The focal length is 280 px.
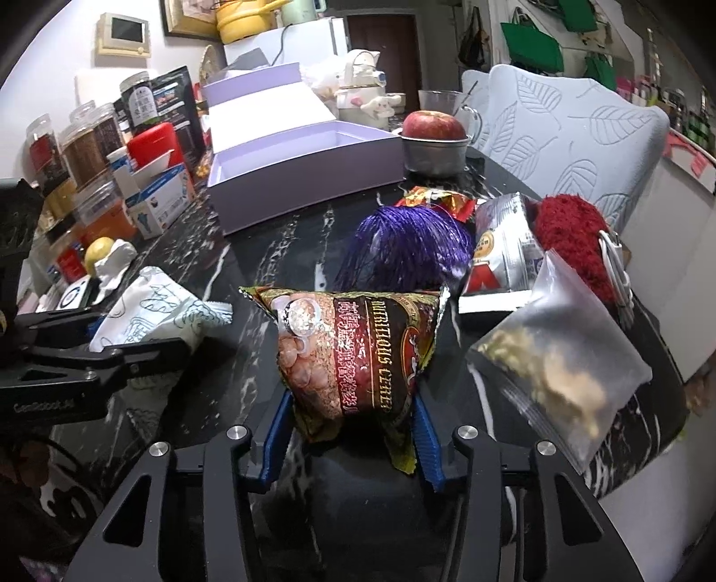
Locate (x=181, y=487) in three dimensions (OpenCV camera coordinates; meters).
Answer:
(-0.052, 0.056, 0.059)

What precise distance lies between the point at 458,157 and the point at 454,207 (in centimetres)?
13.3

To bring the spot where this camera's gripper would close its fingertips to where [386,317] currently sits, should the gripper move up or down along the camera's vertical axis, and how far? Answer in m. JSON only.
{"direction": "up", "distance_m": 0.032}

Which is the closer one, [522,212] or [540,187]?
[522,212]

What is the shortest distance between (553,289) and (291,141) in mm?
457

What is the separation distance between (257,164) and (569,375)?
49.3 cm

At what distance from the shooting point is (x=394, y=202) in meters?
0.269

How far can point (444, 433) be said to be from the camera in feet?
0.251

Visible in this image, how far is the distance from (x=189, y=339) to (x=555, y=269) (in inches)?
7.83

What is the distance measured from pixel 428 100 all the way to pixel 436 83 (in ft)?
11.212

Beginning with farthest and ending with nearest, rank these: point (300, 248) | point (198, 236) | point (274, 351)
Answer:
1. point (198, 236)
2. point (300, 248)
3. point (274, 351)

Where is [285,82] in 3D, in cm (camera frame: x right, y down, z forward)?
(-15.2, -51.0, 46.3)

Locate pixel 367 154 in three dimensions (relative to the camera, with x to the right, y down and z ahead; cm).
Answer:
(1.7, -16.6, 27.0)

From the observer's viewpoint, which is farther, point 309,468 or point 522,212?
point 522,212

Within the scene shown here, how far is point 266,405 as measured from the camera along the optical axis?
0.091 metres

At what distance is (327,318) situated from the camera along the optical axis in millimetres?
99

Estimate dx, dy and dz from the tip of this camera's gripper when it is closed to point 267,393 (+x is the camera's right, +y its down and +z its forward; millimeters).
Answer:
(-46, 10, 7)

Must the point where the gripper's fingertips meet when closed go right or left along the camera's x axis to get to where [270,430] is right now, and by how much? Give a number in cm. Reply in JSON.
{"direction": "left", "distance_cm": 2.7}

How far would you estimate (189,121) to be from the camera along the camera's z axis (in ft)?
1.296

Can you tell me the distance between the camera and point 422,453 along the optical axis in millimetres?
82

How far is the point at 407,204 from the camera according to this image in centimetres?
21.0

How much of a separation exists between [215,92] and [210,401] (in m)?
0.633

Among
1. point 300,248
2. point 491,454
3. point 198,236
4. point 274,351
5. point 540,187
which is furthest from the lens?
point 540,187

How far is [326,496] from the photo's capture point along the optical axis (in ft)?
0.321

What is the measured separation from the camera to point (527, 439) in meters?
0.099

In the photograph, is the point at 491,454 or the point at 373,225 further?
the point at 373,225

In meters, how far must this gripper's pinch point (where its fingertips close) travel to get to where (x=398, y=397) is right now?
0.040
